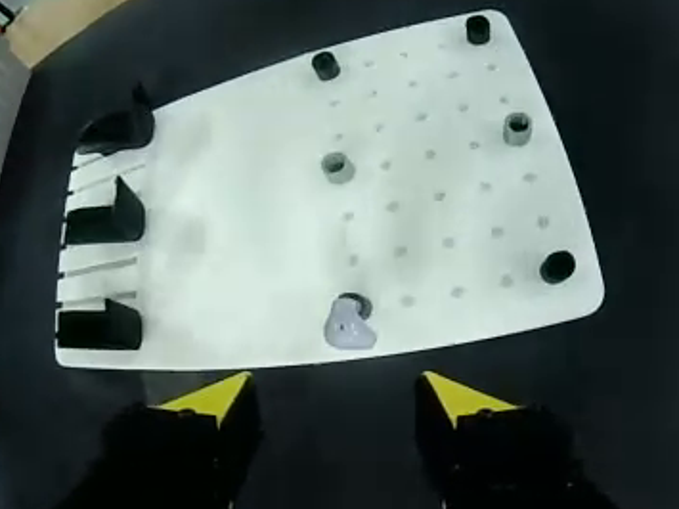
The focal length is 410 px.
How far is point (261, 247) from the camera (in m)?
0.181
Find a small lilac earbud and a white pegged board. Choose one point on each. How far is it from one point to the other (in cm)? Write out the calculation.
Small lilac earbud: at (345, 326), depth ≈ 12.8 cm
White pegged board: at (416, 171), depth ≈ 17.1 cm
Offset in the image plane ≈ 6.4 cm
Depth offset = 17.1 - 12.8 = 4.3 cm
Distance = √(offset in the image plane² + depth offset²) = √(6.4² + 4.3²) = 7.7 cm
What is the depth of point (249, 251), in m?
0.181
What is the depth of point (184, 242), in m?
0.194
